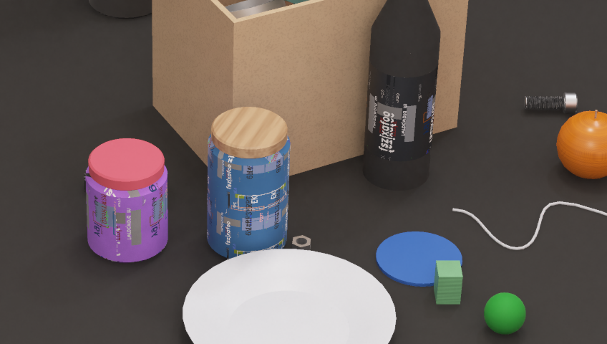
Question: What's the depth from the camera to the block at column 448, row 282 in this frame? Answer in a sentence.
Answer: The depth of the block at column 448, row 282 is 216 centimeters.

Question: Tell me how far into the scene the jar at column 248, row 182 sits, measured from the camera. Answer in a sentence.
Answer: In camera coordinates, the jar at column 248, row 182 has a depth of 216 centimeters.

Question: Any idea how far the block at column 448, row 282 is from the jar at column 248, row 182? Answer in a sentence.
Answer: The 3D distance between the block at column 448, row 282 and the jar at column 248, row 182 comes to 23 centimeters.

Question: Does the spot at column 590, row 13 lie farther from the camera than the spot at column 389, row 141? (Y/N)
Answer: Y

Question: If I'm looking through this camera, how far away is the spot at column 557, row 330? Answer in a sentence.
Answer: In camera coordinates, the spot at column 557, row 330 has a depth of 215 centimeters.

